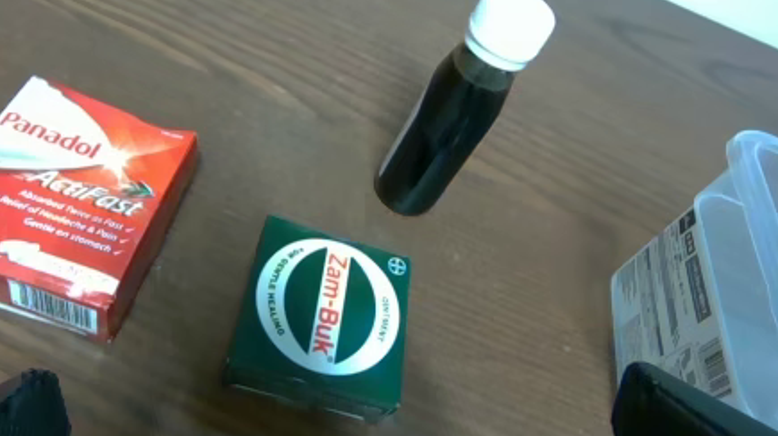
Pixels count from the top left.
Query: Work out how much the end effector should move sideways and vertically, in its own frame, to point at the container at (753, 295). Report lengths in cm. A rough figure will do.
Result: 16 centimeters to the right, then 6 centimeters down.
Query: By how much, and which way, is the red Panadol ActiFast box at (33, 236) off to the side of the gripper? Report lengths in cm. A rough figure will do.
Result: 10 centimeters to the left.
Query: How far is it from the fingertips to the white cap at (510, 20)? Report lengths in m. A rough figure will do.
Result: 0.17 meters.
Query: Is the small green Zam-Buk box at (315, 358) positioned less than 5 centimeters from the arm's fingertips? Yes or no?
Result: No.
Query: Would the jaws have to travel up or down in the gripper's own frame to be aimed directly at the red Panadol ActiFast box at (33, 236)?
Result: Down.
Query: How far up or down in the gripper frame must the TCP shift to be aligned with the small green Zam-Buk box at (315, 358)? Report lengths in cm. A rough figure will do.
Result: 7 centimeters down.
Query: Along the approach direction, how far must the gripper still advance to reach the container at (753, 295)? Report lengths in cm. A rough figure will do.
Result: 10 centimeters.
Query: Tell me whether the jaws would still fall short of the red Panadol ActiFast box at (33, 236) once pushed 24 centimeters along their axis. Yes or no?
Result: No.
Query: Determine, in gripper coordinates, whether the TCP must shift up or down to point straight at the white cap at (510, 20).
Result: Up.
